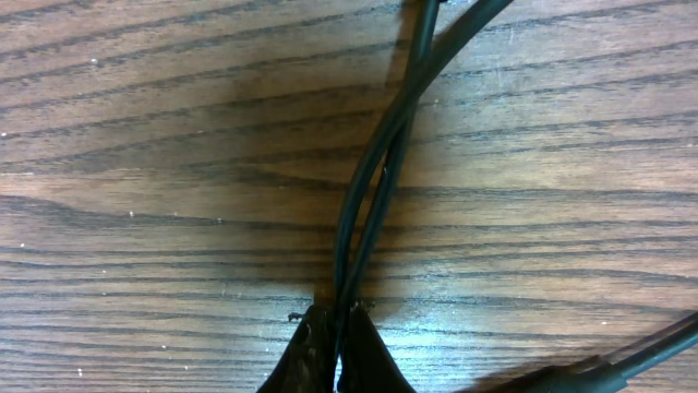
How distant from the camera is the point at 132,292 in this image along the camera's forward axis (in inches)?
3.95

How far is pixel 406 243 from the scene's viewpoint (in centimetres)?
9.2

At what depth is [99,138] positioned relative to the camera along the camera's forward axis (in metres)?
0.089

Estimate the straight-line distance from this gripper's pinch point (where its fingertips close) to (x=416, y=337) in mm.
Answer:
21

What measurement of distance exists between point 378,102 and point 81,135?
0.075 m

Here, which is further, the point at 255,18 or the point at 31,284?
the point at 31,284

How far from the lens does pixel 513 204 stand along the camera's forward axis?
0.289ft

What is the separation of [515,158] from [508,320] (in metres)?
0.045

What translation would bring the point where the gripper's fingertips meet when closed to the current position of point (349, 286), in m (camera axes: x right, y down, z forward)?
(0.001, -0.010, 0.000)

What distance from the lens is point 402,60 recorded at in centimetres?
8.1

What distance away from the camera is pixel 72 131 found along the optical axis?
8.9cm

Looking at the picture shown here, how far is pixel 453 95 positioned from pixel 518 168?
24mm

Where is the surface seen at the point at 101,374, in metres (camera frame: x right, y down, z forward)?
(-0.076, 0.056, 0.109)

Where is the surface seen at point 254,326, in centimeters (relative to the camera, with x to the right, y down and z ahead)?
(-2.6, 3.8, 10.1)

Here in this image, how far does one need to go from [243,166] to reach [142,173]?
0.027m

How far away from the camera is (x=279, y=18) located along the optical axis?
0.260ft

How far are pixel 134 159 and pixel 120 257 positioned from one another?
2.9 centimetres

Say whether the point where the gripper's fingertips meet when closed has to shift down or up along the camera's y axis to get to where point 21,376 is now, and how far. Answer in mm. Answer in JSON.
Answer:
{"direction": "down", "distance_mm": 22}

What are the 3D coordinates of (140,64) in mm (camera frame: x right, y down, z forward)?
(-49, -31, 84)

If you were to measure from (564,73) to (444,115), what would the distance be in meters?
0.028

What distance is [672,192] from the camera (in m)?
0.085

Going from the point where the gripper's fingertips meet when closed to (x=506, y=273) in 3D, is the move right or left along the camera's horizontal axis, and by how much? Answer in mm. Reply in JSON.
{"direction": "right", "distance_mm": 43}

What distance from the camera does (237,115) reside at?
0.086 m
